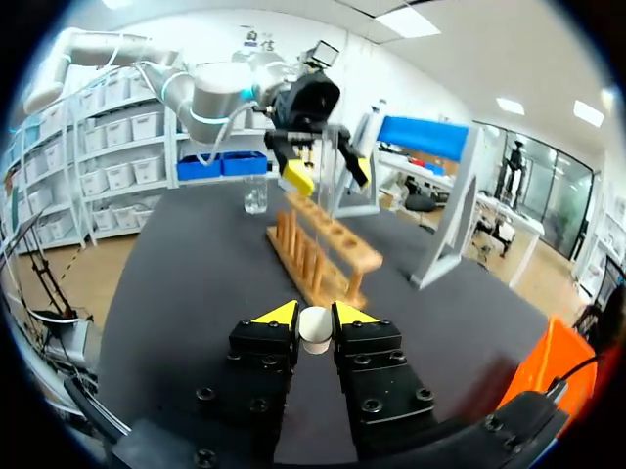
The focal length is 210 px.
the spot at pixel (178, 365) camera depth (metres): 0.14
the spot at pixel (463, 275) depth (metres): 0.34
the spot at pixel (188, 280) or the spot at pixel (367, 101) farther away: spot at pixel (367, 101)
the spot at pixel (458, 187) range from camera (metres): 0.25
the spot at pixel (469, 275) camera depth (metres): 0.34
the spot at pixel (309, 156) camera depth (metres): 2.15
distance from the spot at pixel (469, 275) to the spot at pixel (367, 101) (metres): 3.00
